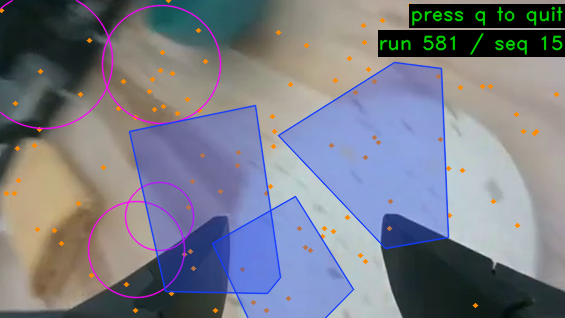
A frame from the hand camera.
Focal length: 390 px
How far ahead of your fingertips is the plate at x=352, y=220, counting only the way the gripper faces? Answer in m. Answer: around 0.140 m
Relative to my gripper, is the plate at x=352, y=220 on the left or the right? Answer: right
